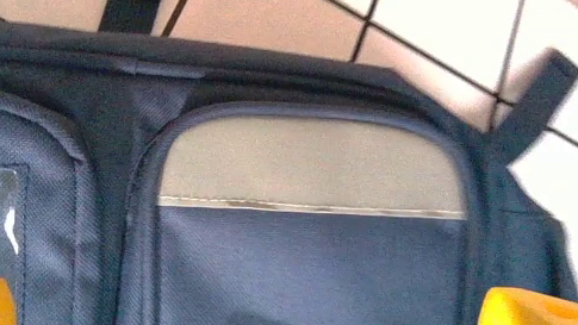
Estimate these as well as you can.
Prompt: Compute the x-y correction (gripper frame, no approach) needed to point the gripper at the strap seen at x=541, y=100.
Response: In the gripper's own frame, pointing the fingers straight at the strap seen at x=541, y=100 calls for a shift of 19.1 cm to the right and 4.1 cm down.

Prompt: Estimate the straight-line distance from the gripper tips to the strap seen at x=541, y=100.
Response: The gap from the gripper tips to the strap seen at x=541, y=100 is around 28.9 cm.

